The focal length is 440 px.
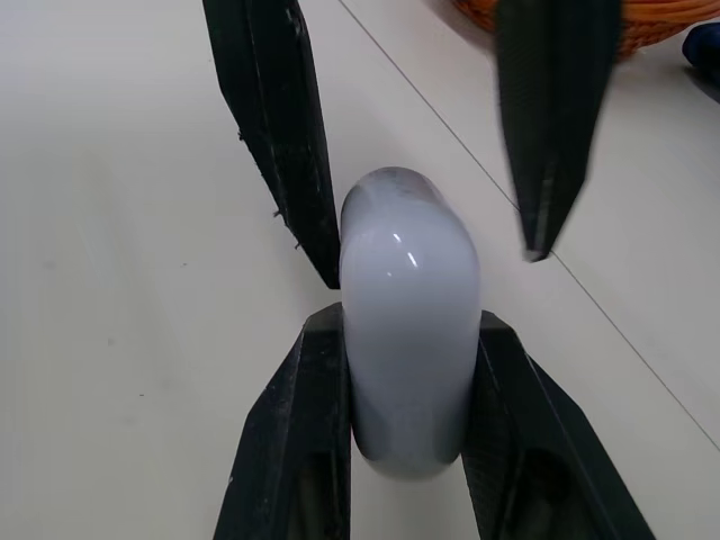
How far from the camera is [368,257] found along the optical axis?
0.065 metres

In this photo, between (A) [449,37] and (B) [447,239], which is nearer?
(B) [447,239]

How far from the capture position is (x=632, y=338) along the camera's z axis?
233 mm

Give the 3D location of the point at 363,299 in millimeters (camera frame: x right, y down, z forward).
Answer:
(0, 4, 64)

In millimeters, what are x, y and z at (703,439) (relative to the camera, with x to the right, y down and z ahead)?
(161, 79, 206)

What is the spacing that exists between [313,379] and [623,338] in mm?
223

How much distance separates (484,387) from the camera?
0.223ft

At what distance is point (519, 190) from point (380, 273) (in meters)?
0.036

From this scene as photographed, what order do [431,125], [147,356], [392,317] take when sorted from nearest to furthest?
1. [392,317]
2. [147,356]
3. [431,125]

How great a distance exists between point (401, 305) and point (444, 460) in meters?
0.031

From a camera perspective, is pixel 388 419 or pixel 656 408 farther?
pixel 656 408

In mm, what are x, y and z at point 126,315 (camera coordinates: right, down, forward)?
(-101, 19, 186)

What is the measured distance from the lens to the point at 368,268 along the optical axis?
0.211 feet

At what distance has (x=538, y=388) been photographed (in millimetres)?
63

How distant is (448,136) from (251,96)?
24.9cm

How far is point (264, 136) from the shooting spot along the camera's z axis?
7.9 centimetres

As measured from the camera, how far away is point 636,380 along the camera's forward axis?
21.8 cm

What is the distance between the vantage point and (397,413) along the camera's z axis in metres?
0.069

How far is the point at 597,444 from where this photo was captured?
6.1 cm

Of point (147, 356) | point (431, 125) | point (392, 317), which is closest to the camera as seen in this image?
point (392, 317)

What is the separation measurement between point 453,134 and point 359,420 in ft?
0.903

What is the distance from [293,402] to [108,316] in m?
0.156

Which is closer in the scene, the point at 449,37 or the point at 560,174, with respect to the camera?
the point at 560,174
